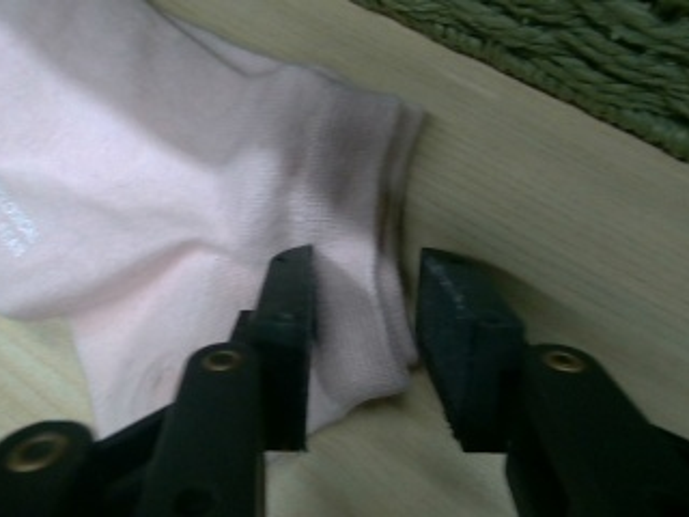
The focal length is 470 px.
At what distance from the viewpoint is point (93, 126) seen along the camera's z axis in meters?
0.096

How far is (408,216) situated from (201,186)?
5.0cm

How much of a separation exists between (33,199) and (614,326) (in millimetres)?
134

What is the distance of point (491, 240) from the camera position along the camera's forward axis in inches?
4.53

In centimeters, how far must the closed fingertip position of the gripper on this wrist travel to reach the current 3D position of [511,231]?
3.9

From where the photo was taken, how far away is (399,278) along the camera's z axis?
97 mm

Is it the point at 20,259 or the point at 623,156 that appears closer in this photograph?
the point at 20,259

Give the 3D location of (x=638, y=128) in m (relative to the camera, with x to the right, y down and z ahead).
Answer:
(0.069, -0.031, 0.112)

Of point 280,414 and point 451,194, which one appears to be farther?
point 451,194

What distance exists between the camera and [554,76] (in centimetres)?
10.9

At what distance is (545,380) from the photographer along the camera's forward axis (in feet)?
0.217

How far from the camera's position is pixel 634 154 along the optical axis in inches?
4.57

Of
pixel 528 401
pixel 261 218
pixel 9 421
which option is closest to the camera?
pixel 528 401

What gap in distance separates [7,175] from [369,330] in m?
0.083

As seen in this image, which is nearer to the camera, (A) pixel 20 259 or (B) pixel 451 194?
(A) pixel 20 259

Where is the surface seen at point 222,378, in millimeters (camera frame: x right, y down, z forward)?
(-17, 17, 65)

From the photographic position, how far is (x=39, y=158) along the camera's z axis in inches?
3.75

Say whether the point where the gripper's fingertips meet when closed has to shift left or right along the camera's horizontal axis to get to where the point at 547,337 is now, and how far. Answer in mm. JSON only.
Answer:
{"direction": "right", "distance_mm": 44}

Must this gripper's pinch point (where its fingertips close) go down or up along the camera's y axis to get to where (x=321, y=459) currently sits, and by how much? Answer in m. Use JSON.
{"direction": "down", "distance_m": 0.039}

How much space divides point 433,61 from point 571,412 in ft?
0.303

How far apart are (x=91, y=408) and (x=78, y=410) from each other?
0.048 ft

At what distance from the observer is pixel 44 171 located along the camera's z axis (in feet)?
0.313

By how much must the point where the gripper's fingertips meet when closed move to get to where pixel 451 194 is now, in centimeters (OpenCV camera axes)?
(2.2, -2.4, 0.4)

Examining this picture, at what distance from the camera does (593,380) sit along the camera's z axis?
6.6 cm

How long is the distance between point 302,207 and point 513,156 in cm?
5.7

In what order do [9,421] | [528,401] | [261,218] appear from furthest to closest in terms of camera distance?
[9,421]
[261,218]
[528,401]

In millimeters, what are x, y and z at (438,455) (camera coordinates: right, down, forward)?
(22, 46, 110)
